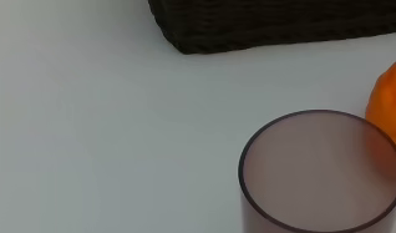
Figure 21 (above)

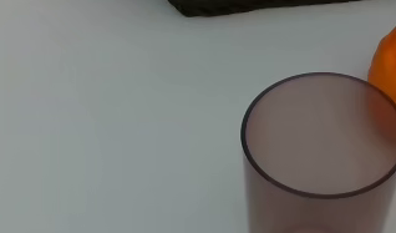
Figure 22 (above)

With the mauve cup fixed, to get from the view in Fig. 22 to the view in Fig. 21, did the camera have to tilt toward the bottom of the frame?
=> no
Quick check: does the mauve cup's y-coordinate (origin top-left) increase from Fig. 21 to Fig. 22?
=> no
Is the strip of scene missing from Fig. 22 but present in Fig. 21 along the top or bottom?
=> top
